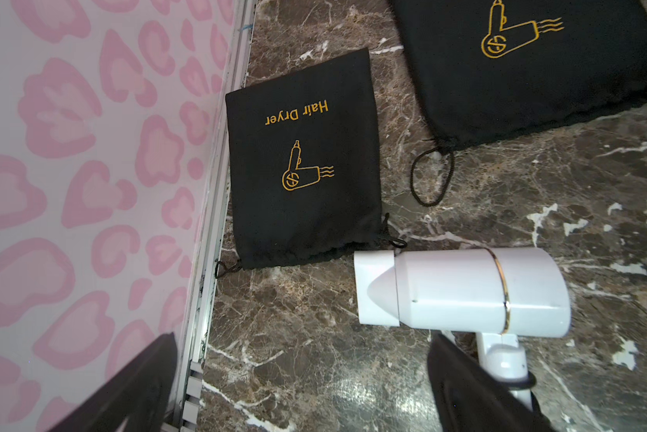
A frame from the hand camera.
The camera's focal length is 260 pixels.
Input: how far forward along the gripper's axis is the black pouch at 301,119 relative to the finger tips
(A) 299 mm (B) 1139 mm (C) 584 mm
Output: A
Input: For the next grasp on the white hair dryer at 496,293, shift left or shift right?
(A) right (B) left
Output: A
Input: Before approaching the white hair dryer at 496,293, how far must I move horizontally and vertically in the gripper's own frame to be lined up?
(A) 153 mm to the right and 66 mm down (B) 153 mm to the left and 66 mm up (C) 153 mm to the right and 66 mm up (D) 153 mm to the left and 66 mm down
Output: A
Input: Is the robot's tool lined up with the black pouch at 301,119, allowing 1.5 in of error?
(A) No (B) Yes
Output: B
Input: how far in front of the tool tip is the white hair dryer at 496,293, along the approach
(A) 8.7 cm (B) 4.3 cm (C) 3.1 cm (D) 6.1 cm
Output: A
